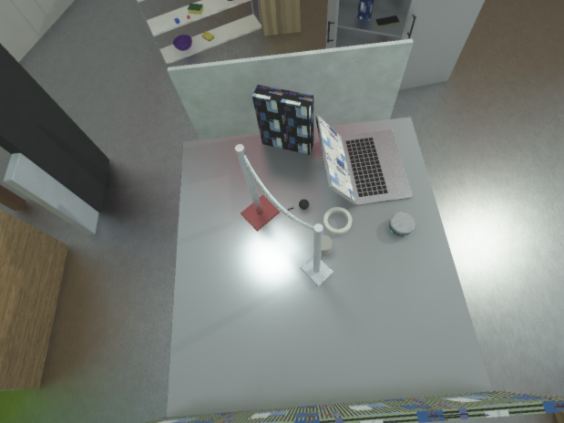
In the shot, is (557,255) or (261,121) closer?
(261,121)

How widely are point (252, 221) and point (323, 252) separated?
11.39 inches

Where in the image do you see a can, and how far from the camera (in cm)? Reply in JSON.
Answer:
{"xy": [401, 224], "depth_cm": 123.1}

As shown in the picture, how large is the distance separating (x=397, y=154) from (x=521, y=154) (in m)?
1.27

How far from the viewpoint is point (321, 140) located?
124.0 centimetres

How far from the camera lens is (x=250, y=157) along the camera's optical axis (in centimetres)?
144.6

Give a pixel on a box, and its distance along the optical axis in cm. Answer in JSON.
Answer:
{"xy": [284, 118], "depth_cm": 127.0}

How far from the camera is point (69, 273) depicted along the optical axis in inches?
80.13

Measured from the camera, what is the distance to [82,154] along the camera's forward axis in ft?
6.75

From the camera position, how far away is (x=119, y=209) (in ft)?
7.20

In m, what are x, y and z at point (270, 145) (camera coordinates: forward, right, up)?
(1.458, -0.049, 0.278)

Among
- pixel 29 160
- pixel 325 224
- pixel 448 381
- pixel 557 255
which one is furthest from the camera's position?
pixel 557 255

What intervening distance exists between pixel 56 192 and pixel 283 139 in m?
1.28

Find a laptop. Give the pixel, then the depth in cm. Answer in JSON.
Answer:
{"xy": [364, 165], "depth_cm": 137.2}

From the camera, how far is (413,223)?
1.23 meters

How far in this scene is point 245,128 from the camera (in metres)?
1.79

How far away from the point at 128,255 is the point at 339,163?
4.677 feet

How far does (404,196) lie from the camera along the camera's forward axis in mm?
1302

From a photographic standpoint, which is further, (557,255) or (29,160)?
(557,255)

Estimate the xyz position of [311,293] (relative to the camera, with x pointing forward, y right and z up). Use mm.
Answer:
(1189, 100, -279)
